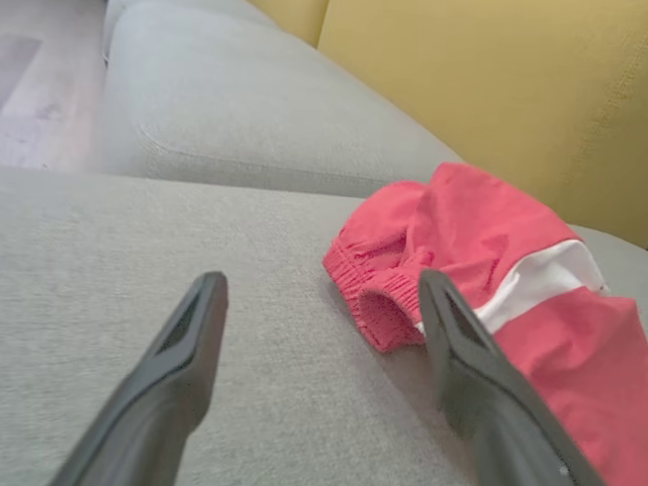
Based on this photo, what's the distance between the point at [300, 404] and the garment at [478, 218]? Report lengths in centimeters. 12.9
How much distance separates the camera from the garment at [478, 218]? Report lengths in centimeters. 25.0
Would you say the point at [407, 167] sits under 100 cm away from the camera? yes
